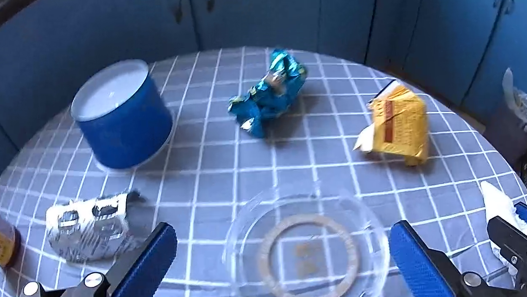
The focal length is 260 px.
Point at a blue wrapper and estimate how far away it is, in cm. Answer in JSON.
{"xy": [272, 96], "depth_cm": 19.3}
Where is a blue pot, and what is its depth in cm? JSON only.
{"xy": [120, 113], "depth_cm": 15.1}
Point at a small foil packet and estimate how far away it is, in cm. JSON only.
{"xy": [92, 229], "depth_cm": 12.5}
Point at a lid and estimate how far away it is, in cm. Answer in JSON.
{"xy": [305, 260], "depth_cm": 14.0}
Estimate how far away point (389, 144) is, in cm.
16.8
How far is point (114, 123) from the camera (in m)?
0.15
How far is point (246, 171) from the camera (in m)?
0.18
